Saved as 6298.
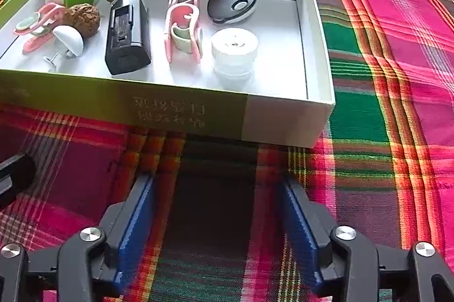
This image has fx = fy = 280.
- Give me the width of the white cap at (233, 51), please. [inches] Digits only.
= 1.0
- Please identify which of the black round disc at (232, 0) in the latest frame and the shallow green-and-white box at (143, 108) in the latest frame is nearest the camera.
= shallow green-and-white box
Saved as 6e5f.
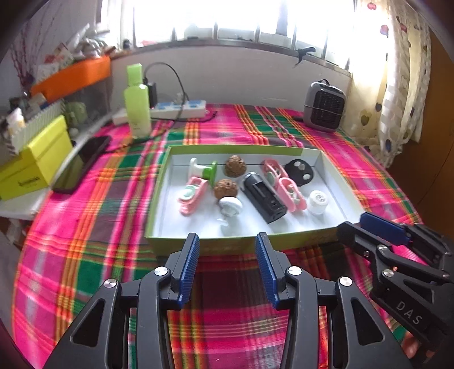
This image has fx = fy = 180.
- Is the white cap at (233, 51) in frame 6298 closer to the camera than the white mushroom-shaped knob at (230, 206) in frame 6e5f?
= yep
